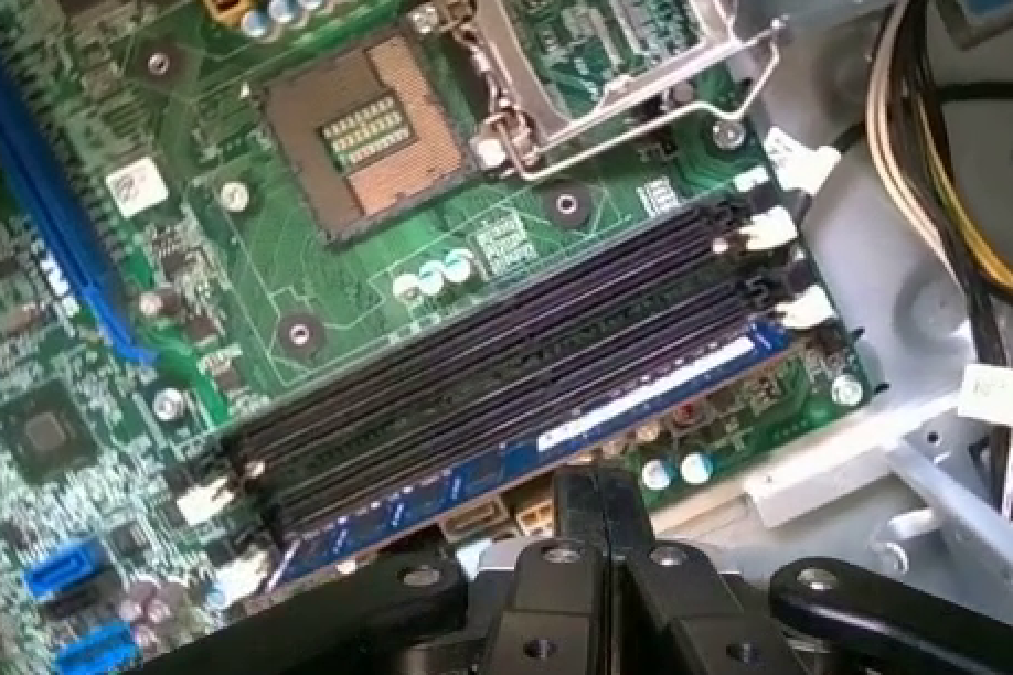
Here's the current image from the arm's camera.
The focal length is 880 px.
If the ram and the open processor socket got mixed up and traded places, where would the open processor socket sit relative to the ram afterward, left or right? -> Right.
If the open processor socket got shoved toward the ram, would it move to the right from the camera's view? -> Yes.
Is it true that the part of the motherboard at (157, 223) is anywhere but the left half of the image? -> No.
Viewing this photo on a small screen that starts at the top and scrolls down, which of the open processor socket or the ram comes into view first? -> The open processor socket.
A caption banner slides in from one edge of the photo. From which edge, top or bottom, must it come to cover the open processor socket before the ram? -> Top.
